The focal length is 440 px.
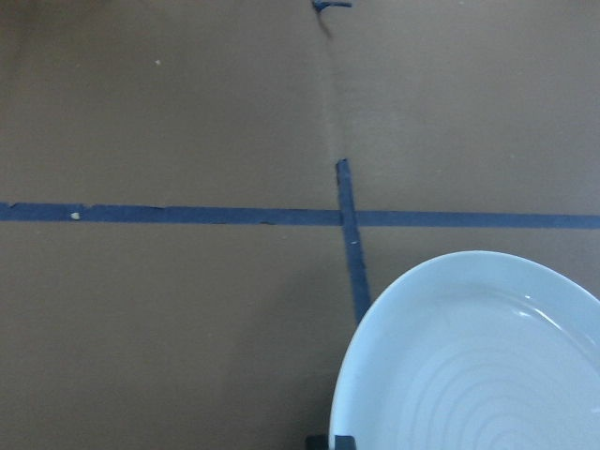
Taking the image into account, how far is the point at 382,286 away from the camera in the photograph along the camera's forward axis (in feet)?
0.750

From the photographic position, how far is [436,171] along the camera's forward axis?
0.274 metres

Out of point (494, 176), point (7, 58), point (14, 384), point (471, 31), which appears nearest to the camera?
point (14, 384)

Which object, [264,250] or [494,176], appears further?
[494,176]

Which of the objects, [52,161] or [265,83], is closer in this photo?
[52,161]

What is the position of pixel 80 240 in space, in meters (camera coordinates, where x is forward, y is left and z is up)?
(0.203, 0.103, -0.006)

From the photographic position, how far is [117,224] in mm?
211

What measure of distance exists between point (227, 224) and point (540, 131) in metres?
0.240

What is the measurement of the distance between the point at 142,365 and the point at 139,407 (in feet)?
0.055

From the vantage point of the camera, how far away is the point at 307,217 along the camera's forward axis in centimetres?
23.7

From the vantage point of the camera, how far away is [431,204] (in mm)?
261

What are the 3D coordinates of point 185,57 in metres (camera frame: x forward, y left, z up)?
(0.272, 0.072, 0.106)

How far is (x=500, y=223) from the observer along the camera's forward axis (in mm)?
266

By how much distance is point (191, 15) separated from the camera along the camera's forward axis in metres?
0.290

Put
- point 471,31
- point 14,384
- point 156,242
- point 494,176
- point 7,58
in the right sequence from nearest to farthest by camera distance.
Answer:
1. point 14,384
2. point 156,242
3. point 7,58
4. point 494,176
5. point 471,31

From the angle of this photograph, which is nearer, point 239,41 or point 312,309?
point 312,309

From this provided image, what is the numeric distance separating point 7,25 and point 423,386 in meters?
0.301

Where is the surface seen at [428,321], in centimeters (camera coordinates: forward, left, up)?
(20.8, -6.1, -4.5)

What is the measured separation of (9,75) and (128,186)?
9.6 centimetres

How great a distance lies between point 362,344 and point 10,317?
14.8 centimetres

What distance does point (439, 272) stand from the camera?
206mm

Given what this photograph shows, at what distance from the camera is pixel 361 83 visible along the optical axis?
11.67 inches

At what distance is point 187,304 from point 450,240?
15.0cm
